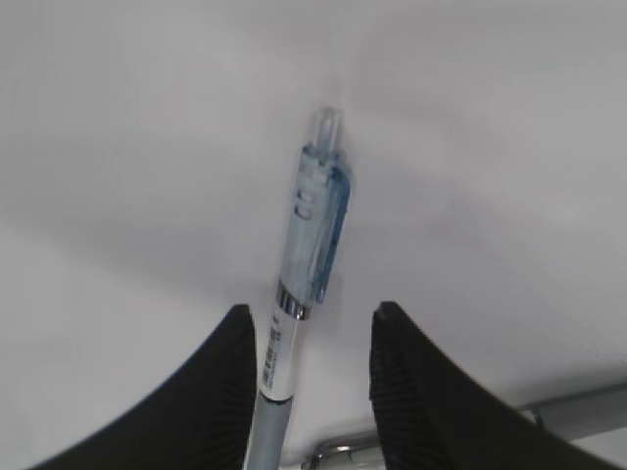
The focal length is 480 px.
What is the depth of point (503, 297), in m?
0.154
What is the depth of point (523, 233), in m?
0.145
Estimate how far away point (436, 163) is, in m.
0.141
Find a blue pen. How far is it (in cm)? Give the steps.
Location: (323, 185)
Opposite edges: (278, 286), (323, 294)
Size in the image = √((323 − 278)² + (294 − 286)²) = 46 px
Real size ≈ 1.4 cm
Depth = focal length × real size ÷ size in the image = 480 × 1.4 ÷ 46 = 14.6 cm
